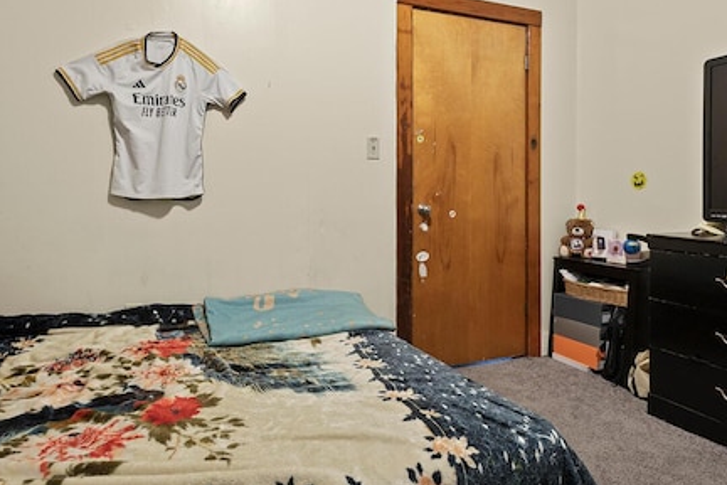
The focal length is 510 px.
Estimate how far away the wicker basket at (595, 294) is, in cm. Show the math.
Edge pixels: (564, 287), (628, 297)
Real size ≈ 36.1 cm
Apparent size = sqrt((628 - 564)^2 + (297 - 287)^2) = 65 px
Depth = focal length * real size / apparent size = 510 * 36.1 / 65 = 283.2 cm
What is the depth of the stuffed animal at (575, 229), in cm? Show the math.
Edge pixels: (580, 203), (576, 256)
Real size ≈ 32.7 cm
Apparent size = sqrt((580 - 576)^2 + (256 - 203)^2) = 53 px
Depth = focal length * real size / apparent size = 510 * 32.7 / 53 = 314.7 cm
